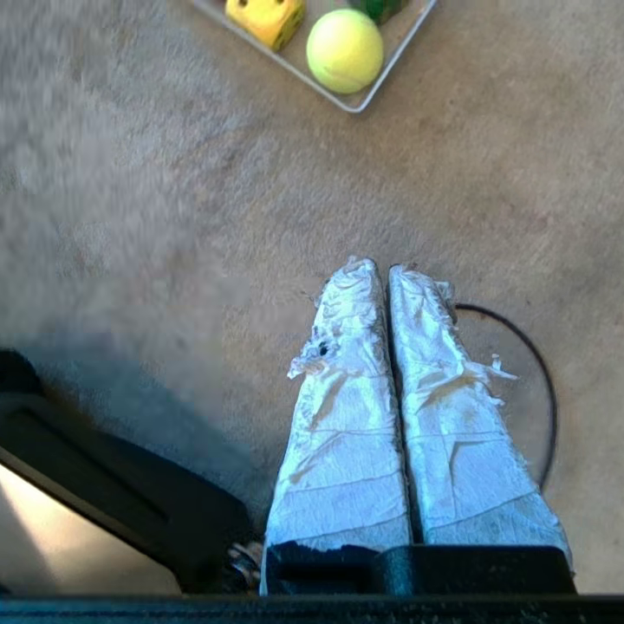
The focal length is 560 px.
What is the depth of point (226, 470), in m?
0.592
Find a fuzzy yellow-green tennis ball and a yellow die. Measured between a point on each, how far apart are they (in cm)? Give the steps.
Fuzzy yellow-green tennis ball: at (346, 40), depth ≈ 45.3 cm
Yellow die: at (273, 24), depth ≈ 46.0 cm
Difference across the image ≈ 6.3 cm
Depth difference = 46.0 − 45.3 = 0.7 cm
Total distance = √(difference across the image² + depth difference²) = √(6.3² + 0.7²) = 6.3 cm
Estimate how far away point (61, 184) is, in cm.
53.7
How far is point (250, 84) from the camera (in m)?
0.520
